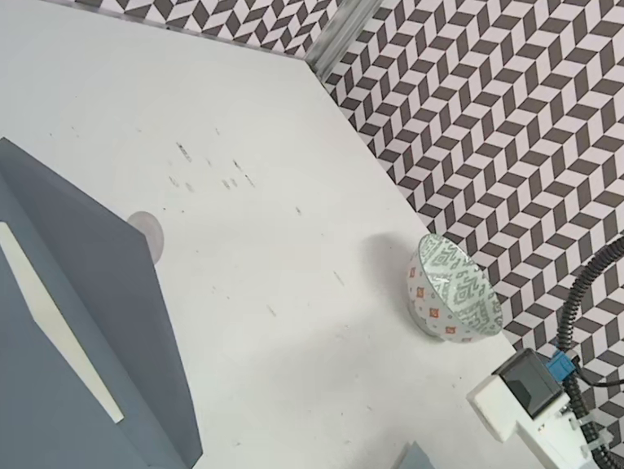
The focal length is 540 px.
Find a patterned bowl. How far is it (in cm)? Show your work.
Pixel: (447, 319)
Endpoints: (420, 241), (472, 340)
Size in pixels = √((472 - 420)² + (340 - 241)²) = 112 px
Real size ≈ 10.7 cm
Depth = focal length · real size / size in pixels = 540 · 10.7 / 112 = 51.6 cm
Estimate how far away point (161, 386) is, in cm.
31.4
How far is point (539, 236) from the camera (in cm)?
71.8
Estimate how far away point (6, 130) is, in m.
0.374
